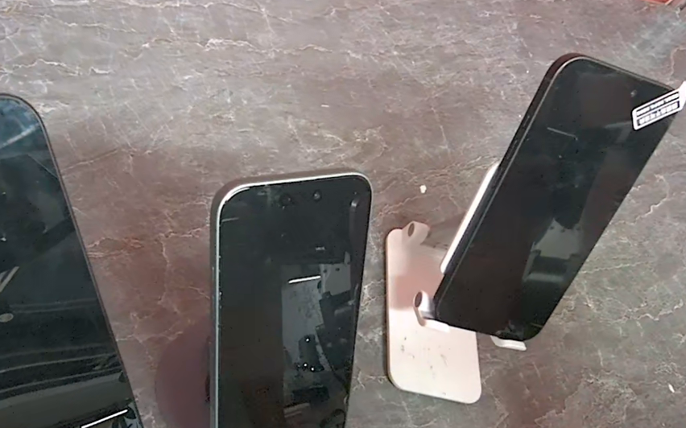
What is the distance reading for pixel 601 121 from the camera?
29.2cm

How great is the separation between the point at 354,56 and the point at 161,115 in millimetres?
185

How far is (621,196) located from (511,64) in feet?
0.94

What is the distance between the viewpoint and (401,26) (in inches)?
20.90

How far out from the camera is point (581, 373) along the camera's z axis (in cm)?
41.8

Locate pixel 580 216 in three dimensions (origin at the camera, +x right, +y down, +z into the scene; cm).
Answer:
(12.3, 0.3, 31.4)

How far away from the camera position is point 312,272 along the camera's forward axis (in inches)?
8.94

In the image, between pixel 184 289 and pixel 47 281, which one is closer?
pixel 47 281

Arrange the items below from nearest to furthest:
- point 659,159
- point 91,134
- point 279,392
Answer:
point 279,392, point 91,134, point 659,159

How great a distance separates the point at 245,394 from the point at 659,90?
0.779ft

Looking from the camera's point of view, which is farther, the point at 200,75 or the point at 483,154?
the point at 483,154

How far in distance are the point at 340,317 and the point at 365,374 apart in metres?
0.11

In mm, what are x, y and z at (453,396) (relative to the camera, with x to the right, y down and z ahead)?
(68, 110, 356)

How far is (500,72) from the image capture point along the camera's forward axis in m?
0.56

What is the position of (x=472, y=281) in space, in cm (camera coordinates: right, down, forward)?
(7.0, 3.7, 31.8)

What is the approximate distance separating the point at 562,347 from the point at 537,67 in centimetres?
28.0

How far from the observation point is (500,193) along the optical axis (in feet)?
0.98

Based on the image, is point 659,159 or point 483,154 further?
point 659,159

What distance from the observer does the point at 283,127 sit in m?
0.41

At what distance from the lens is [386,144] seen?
44.9 cm

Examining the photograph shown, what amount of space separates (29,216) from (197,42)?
288 millimetres

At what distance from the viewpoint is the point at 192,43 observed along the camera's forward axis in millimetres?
415

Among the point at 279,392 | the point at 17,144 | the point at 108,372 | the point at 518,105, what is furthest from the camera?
the point at 518,105
